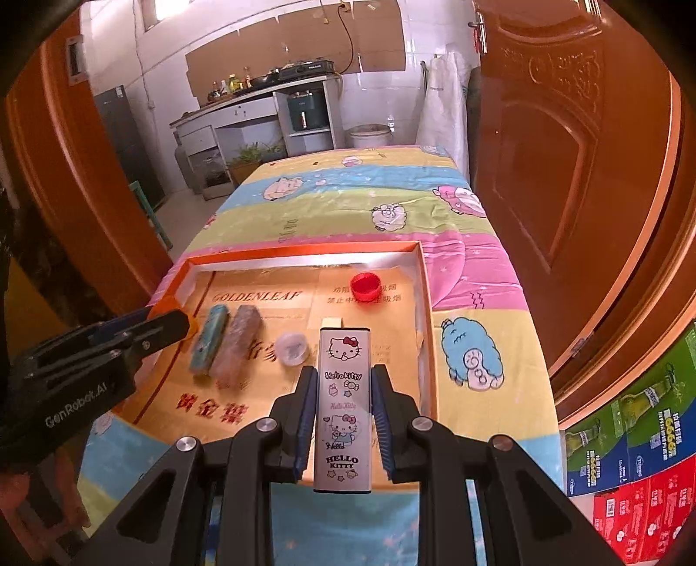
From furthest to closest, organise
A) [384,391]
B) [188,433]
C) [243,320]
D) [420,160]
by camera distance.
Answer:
[420,160], [243,320], [188,433], [384,391]

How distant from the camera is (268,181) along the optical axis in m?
0.534

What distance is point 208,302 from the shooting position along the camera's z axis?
29.4 cm

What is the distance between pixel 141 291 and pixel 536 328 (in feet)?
3.046

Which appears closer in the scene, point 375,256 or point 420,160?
point 375,256

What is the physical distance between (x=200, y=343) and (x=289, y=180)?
15.89 inches

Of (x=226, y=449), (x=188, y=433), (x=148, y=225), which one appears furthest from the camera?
(x=148, y=225)

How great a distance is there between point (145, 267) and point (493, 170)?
107.9 cm

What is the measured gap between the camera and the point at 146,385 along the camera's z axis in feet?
0.716

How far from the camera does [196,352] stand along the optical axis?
233mm

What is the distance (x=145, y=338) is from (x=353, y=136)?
5.907ft

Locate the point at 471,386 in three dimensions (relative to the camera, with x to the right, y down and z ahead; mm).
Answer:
(102, 67, 192)

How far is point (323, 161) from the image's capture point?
556 mm

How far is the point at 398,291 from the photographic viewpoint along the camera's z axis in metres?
0.261

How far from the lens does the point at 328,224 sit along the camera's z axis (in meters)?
0.364

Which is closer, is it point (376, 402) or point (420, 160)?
point (376, 402)

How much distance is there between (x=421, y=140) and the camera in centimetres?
129.8

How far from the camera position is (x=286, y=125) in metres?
1.442

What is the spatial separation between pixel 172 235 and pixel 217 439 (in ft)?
6.384

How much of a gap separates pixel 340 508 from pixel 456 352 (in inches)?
6.19

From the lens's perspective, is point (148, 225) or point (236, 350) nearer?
point (236, 350)

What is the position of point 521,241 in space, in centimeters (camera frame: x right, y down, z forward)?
(54.9, -19.5, 68.5)

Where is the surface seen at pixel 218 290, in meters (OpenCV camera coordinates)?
(-0.159, -0.017, 0.305)
